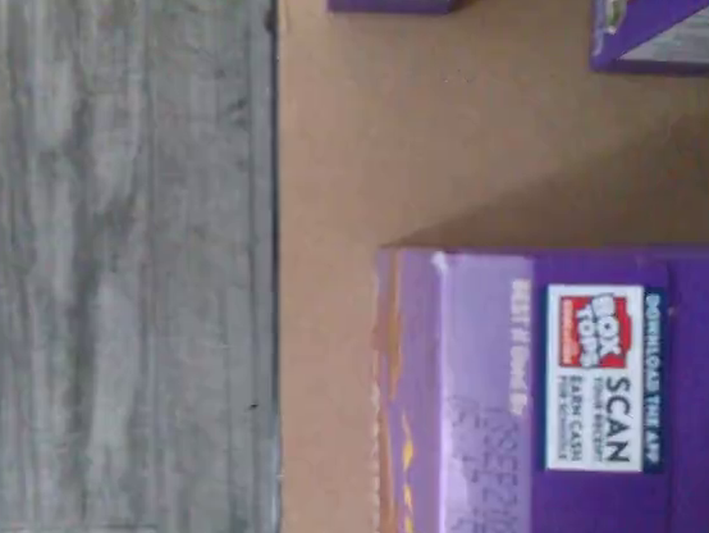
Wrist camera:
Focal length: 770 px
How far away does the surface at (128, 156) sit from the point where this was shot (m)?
0.365m
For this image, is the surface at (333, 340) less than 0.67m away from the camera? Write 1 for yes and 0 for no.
1
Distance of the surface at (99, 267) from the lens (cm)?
36.6cm
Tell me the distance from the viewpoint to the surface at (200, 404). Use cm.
37.2cm
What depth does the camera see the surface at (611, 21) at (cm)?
28.6cm
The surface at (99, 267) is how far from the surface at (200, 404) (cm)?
8.1cm
